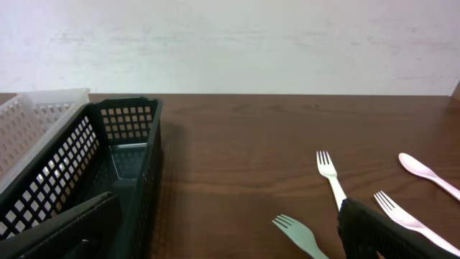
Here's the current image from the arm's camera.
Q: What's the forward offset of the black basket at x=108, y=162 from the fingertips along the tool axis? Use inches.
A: 10
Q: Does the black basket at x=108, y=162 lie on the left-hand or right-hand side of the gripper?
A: left
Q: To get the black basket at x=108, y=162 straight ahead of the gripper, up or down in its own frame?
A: down
